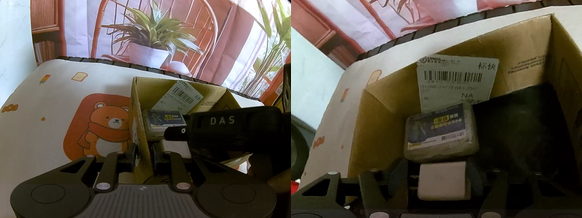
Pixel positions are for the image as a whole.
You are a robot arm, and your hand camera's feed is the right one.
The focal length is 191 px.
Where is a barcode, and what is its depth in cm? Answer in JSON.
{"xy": [453, 76], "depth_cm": 18.1}
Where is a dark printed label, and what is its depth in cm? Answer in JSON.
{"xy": [442, 136], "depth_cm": 19.2}
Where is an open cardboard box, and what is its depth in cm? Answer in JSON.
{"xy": [569, 81], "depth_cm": 12.3}
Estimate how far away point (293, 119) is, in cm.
112.8
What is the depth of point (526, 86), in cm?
18.6
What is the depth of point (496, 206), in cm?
6.2
